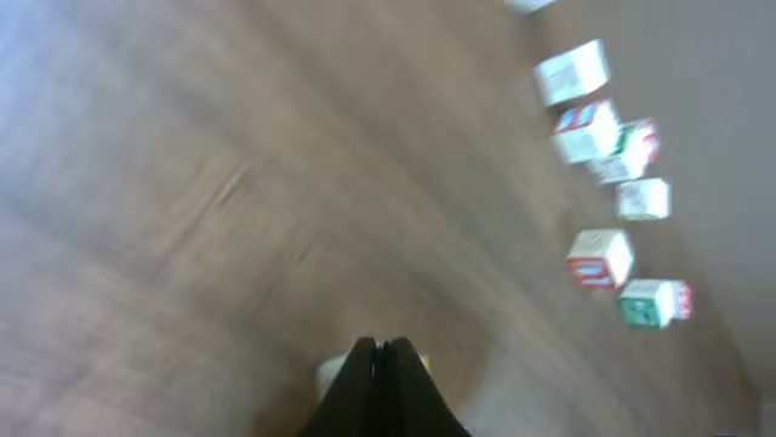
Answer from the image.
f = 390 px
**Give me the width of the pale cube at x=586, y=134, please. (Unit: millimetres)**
About 46mm.

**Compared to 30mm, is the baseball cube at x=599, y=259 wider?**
Yes.

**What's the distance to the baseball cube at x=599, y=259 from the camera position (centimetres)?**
About 26.8cm.

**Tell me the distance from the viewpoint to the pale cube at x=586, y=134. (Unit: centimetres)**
About 27.1cm.

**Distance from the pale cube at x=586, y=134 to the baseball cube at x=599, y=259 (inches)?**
About 3.4in.

